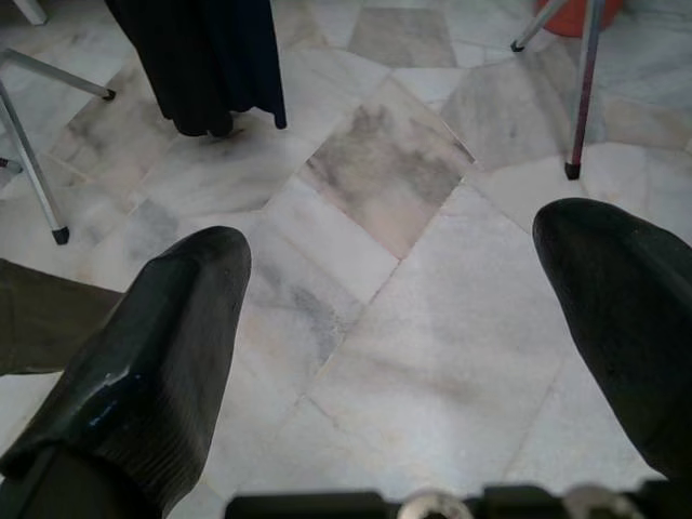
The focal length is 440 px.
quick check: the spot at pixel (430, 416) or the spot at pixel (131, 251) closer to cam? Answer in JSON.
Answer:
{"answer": "spot at pixel (430, 416)"}
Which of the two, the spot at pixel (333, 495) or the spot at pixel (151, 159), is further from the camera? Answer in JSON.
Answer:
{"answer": "spot at pixel (151, 159)"}
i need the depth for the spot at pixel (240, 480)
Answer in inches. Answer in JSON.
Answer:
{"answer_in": 26}
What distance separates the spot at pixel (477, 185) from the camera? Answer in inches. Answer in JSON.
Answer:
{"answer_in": 35}
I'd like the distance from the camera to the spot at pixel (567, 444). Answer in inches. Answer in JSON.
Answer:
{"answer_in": 26}
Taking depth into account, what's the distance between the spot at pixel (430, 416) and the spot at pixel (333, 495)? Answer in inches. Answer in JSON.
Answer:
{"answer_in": 27}
